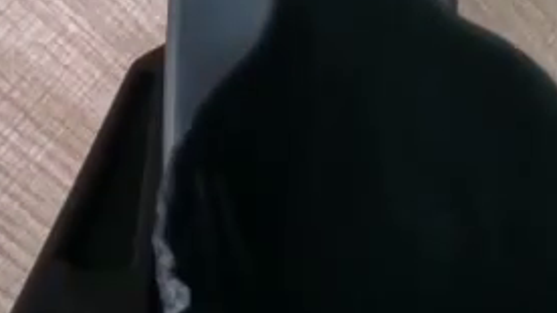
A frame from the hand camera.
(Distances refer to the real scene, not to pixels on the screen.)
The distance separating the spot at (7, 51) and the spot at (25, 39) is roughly 5mm.
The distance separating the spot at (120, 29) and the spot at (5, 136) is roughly 39mm.
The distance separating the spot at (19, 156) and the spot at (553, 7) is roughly 163mm.
